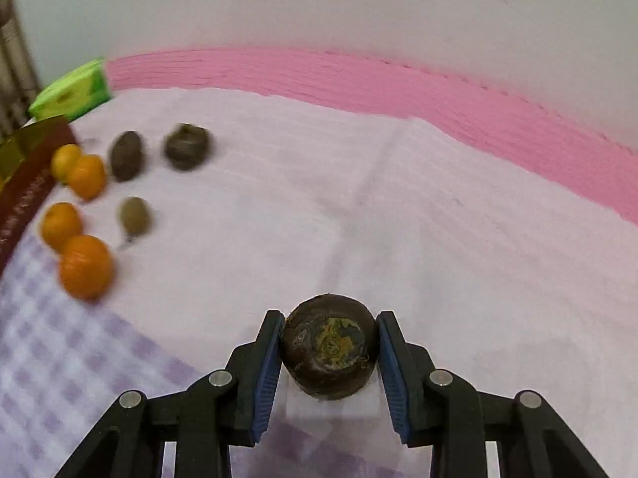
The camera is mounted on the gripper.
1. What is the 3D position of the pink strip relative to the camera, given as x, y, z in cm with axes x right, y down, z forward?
(18.6, -11.5, 26.0)
